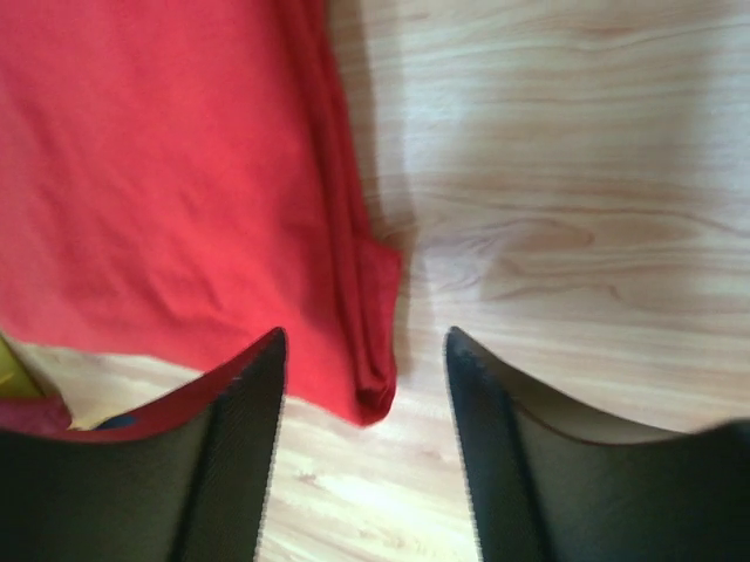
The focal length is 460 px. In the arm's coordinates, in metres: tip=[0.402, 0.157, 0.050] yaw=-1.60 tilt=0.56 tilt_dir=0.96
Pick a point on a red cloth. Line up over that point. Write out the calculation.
Red cloth: pixel (183, 216)
Where the gripper would land: (395, 306)
Error right in the image ≈ -0.079 m
Error up in the image ≈ 0.027 m
Image right, in the arm's axes = (cos(yaw), sin(yaw)) = (cos(-1.60), sin(-1.60)) = (-0.029, -1.000)
Image up, in the arm's axes = (-sin(yaw), cos(yaw)) = (1.000, -0.029)
Move = error right × image right + error up × image up = -0.079 × (-0.029, -1.000) + 0.027 × (1.000, -0.029) = (0.029, 0.078) m
Target = tip + move = (0.402, 0.157) + (0.029, 0.078) = (0.431, 0.235) m
Distance to move = √(0.029² + 0.078²) = 0.083 m
Lined up before moving (within 0.02 m)? 0.083 ≥ 0.02, so no
